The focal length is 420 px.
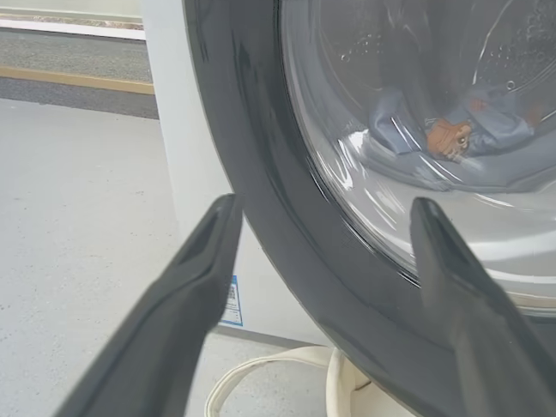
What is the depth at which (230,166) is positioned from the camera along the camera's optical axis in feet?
1.381

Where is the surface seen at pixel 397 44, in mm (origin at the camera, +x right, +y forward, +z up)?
(115, 383, 160)

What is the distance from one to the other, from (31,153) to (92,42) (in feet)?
1.685

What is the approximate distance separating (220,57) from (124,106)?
1040 mm

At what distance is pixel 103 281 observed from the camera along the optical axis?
2.577 ft

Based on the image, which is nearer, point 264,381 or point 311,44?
point 311,44

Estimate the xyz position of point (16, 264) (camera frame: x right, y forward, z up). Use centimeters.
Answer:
(-46.8, 83.3, -9.9)

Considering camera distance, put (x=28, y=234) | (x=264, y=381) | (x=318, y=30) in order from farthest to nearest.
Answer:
1. (x=28, y=234)
2. (x=264, y=381)
3. (x=318, y=30)

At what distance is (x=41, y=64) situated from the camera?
4.326ft

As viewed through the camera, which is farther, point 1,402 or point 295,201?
point 1,402

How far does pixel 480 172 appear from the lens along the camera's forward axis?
40.6cm

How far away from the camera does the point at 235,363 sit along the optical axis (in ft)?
2.078

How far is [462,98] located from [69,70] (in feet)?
3.998

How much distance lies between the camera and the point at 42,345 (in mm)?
687

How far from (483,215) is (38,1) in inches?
67.33

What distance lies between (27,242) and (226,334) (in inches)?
18.63

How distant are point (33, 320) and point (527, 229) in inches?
28.71

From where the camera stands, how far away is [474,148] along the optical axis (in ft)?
1.367

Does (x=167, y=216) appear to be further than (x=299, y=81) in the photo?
Yes

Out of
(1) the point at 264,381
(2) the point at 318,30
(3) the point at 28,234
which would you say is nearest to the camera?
(2) the point at 318,30

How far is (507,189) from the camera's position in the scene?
1.319ft

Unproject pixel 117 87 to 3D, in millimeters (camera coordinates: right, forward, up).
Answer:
(-462, 1250, 350)

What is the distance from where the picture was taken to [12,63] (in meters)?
1.332
